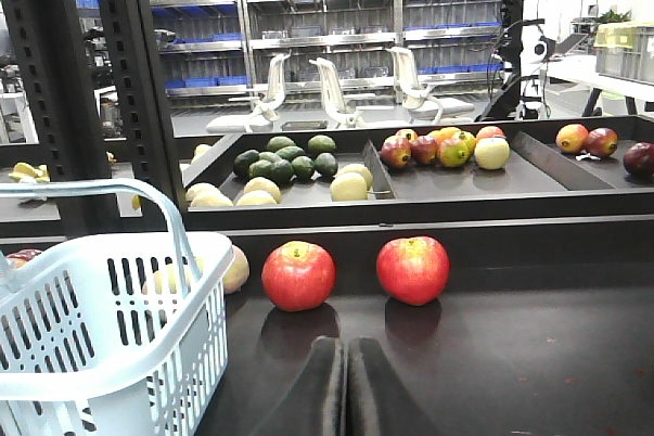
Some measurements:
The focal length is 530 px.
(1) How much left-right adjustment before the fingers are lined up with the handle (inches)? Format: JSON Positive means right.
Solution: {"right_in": -6.3}
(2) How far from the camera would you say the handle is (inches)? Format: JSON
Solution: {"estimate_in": 16.5}
